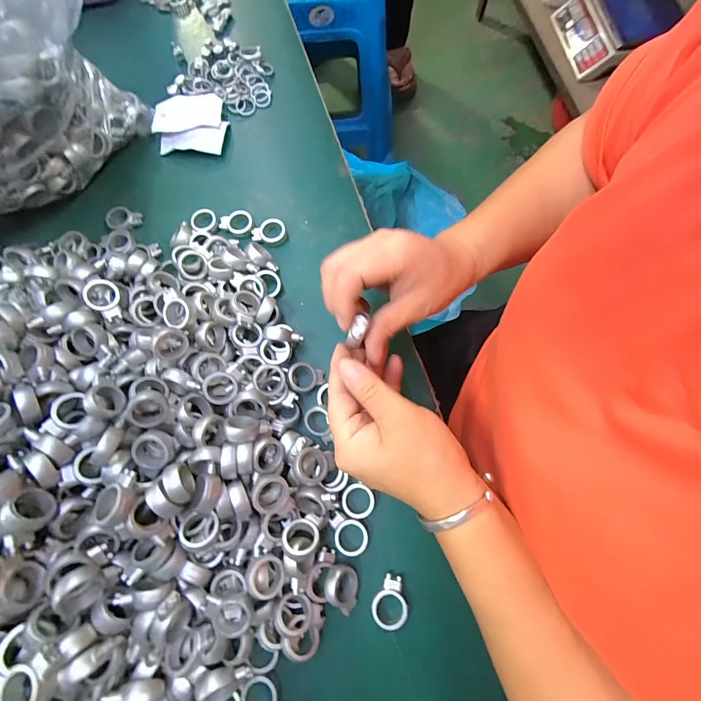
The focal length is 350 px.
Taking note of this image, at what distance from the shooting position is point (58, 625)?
21.0 cm

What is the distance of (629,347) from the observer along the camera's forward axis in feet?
0.548

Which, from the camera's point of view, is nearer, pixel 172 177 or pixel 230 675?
pixel 230 675

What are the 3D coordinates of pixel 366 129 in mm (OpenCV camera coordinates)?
(51, -701, 1104)

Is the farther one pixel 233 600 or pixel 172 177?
pixel 172 177

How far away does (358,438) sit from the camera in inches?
8.32

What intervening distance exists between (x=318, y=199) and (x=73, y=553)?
0.354 meters

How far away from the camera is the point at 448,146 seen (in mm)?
1230

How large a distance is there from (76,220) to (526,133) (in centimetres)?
134.6

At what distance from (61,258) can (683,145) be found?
434 mm

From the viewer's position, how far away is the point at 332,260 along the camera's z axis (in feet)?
0.778

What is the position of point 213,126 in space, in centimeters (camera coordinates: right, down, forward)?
(-15.0, -24.6, 38.1)

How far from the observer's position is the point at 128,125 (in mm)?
373

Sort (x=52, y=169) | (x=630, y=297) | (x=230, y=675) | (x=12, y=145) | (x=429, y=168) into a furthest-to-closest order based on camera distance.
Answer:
(x=429, y=168) → (x=52, y=169) → (x=12, y=145) → (x=230, y=675) → (x=630, y=297)

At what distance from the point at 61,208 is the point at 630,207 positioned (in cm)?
49.2

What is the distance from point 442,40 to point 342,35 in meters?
0.619

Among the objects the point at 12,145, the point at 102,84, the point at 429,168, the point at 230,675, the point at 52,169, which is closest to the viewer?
the point at 230,675

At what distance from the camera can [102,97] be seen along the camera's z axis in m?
0.362

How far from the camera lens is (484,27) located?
130.2 centimetres

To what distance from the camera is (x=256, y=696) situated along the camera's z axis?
247mm

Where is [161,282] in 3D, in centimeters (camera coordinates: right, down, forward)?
(-17.6, -6.4, 32.4)

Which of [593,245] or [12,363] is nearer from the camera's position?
[593,245]

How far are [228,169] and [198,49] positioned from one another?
17.3 centimetres
